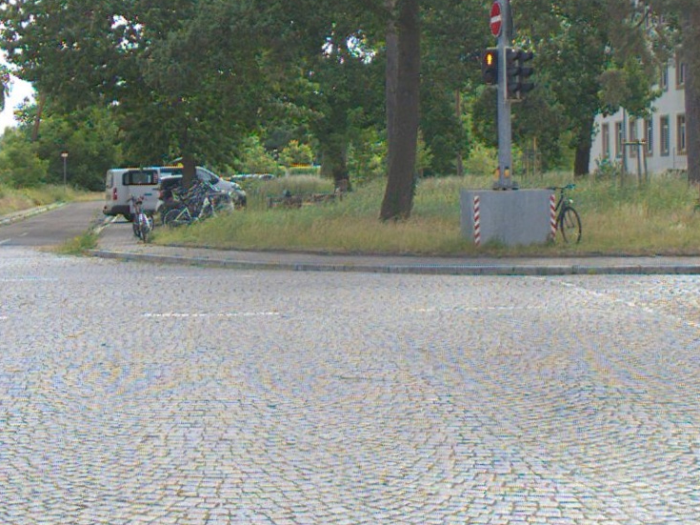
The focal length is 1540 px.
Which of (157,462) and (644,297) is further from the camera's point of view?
(644,297)

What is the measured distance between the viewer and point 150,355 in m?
13.1

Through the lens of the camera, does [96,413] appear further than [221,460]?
Yes

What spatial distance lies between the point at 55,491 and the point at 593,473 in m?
2.75

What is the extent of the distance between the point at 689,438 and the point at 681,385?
2254mm

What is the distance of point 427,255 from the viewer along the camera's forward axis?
2696 cm

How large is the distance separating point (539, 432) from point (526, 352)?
406 cm

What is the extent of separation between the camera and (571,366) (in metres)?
12.4

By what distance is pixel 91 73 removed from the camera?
45.3m

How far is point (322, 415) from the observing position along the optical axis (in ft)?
32.1

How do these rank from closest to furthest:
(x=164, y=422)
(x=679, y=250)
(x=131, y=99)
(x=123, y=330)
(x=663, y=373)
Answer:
(x=164, y=422)
(x=663, y=373)
(x=123, y=330)
(x=679, y=250)
(x=131, y=99)

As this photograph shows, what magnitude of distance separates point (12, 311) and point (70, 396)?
7.28 metres

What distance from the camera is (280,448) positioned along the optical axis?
28.6 feet

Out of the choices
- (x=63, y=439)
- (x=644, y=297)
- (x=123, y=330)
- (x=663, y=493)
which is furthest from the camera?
(x=644, y=297)

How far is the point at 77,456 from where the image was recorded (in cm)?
837

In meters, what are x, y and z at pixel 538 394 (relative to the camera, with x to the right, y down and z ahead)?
(1.28, 0.85, 10.71)

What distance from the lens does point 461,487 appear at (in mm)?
7640

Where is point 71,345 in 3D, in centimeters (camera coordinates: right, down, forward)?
(-257, 73, 1415)

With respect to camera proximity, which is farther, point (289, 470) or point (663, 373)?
point (663, 373)

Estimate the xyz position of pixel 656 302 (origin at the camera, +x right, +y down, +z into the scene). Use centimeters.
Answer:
(345, 42, 1770)

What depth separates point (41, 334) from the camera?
14.9m

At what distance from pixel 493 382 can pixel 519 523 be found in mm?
4593

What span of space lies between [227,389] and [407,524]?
431cm
